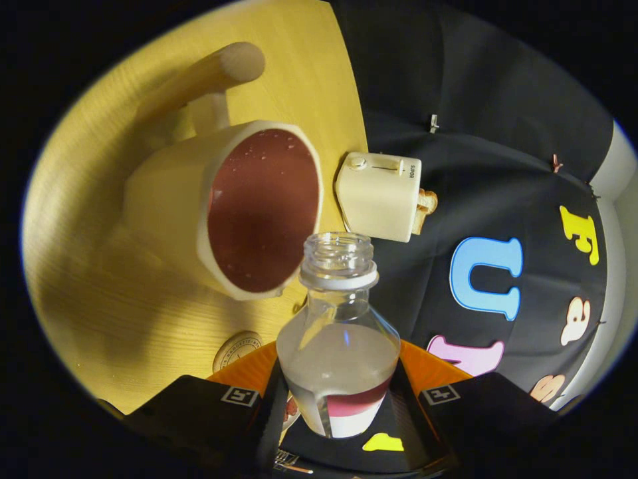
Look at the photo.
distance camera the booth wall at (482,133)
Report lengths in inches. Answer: Maybe 26.6 in.
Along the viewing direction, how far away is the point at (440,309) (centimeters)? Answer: It's 55.9 cm away.
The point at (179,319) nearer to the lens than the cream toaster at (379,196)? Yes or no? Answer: Yes
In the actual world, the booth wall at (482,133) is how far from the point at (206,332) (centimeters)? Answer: Looks like 119.7 cm.
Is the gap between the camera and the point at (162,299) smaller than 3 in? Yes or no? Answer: No
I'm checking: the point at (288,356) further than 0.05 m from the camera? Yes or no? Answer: Yes
